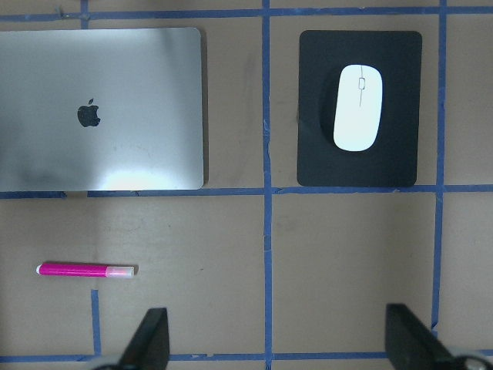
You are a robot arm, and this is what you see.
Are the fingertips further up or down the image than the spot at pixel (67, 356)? In the image, the fingertips appear further up.
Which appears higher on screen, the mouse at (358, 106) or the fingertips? In the photo, the mouse at (358, 106) appears higher than the fingertips.
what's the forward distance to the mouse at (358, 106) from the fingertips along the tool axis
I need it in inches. Around 12.8 inches forward.
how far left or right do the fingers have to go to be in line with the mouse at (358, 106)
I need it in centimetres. From here, 13.1 centimetres to the right.
